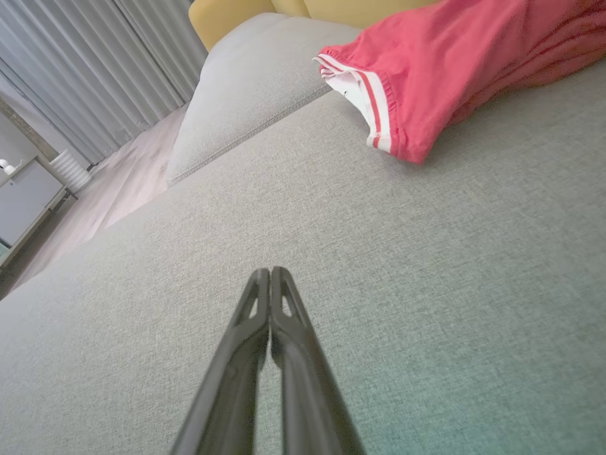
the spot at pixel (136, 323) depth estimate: 9.4 inches.
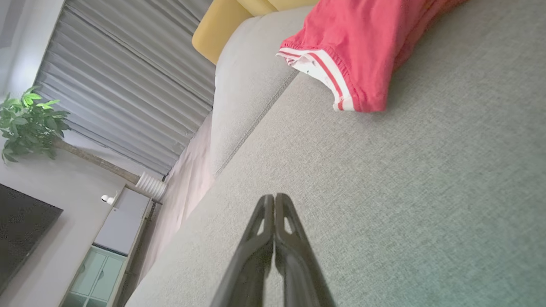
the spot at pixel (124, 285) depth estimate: 86.8 inches.
